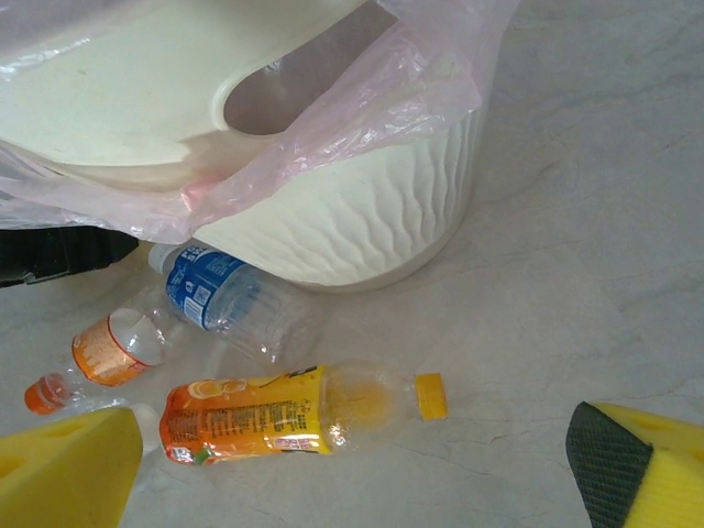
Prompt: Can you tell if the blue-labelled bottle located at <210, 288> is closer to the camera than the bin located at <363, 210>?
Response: Nope

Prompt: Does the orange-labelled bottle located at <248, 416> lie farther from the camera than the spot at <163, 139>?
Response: Yep

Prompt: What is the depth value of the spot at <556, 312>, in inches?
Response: 12.7 inches

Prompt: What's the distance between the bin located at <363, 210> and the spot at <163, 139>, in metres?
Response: 0.103 metres

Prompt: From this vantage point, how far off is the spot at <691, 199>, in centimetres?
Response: 32.2 centimetres

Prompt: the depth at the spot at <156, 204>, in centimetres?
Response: 12.9 centimetres

